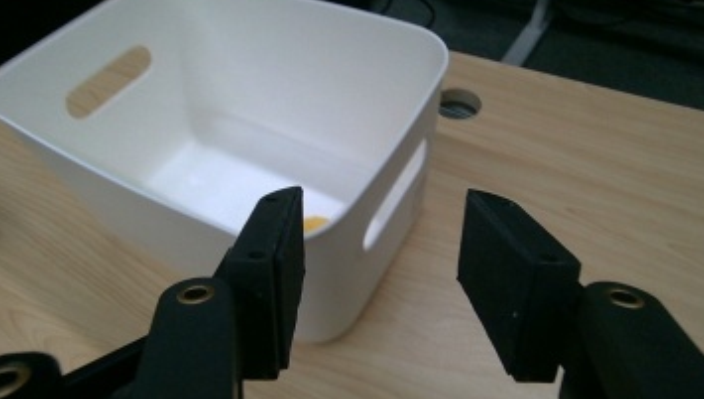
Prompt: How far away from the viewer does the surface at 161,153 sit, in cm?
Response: 40.6 centimeters

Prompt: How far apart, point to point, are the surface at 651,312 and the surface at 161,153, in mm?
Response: 412 millimeters

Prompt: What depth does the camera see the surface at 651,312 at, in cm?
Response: 6.6 centimeters

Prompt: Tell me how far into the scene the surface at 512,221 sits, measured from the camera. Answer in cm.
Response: 8.8 centimeters

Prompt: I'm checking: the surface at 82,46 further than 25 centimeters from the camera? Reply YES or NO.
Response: YES

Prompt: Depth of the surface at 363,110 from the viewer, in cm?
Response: 35.2 centimeters

